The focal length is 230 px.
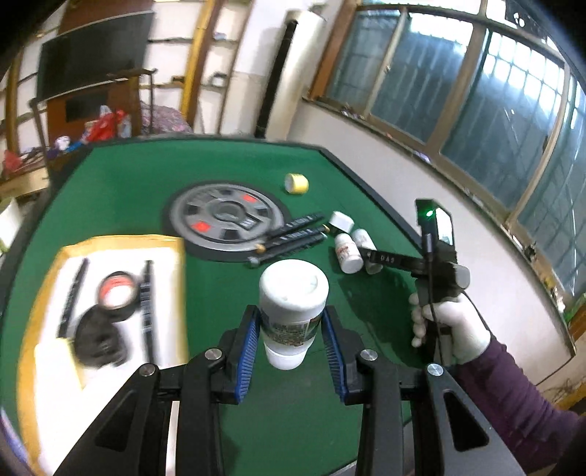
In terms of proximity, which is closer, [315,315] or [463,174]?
[315,315]

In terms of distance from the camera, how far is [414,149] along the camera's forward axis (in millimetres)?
1138

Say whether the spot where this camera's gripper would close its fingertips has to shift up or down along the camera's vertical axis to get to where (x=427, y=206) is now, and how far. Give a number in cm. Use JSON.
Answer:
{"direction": "up", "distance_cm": 9.5}

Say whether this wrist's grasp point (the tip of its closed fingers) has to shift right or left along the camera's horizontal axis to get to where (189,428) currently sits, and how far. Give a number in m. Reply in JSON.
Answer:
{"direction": "left", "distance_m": 0.027}

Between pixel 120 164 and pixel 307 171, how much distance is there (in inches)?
20.22

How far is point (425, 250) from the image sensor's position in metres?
0.247

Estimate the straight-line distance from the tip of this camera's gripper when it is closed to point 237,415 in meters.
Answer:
0.132

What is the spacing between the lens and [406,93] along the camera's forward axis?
3.813 feet

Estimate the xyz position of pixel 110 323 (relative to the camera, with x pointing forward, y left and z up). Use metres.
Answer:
(0.164, 0.180, -0.070)

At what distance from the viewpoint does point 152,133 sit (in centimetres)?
129.8

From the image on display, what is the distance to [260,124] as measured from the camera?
1814 millimetres

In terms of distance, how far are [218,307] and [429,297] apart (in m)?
0.252

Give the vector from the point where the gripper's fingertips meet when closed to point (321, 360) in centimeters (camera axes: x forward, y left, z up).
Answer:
(10.3, -3.7, -8.6)

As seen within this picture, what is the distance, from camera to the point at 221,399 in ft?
0.211

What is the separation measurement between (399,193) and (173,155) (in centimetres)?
120.7

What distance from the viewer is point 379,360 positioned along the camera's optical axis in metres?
0.073

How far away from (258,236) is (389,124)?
1479 millimetres

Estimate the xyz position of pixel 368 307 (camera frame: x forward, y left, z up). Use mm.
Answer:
(310, -116, -80)

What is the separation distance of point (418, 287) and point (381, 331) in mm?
80

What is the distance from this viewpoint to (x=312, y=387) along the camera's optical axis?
8.13 inches

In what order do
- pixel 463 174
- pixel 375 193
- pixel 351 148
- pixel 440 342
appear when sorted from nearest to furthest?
1. pixel 440 342
2. pixel 375 193
3. pixel 463 174
4. pixel 351 148

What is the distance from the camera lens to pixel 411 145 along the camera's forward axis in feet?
3.781

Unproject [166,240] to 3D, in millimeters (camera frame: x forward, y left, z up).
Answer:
(241, 146, 15)

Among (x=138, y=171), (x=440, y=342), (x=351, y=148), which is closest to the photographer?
(x=440, y=342)

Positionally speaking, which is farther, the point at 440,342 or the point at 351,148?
the point at 351,148

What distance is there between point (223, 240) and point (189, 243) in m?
0.051

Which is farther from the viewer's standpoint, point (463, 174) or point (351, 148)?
point (351, 148)
